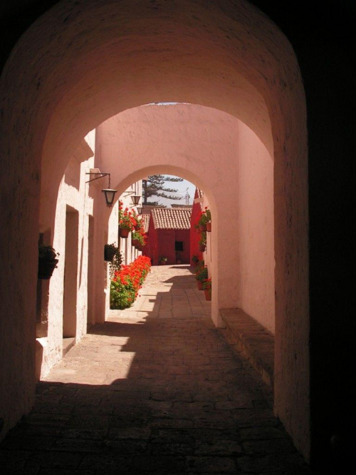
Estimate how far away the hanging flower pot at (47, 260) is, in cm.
420.3
